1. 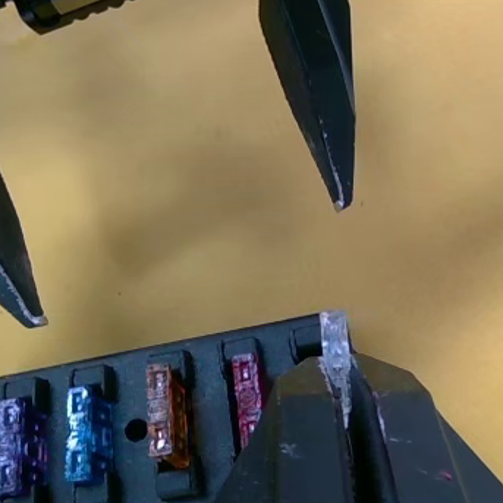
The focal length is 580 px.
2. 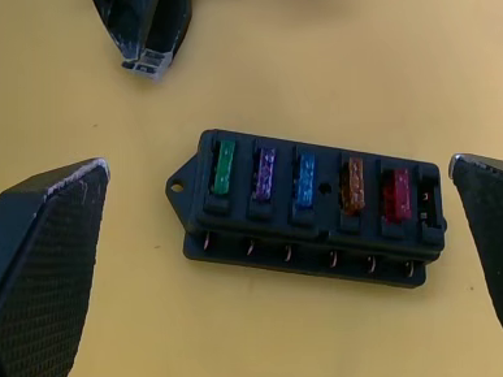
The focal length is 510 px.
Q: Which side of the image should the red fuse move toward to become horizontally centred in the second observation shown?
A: left
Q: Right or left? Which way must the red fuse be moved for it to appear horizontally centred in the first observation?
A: right
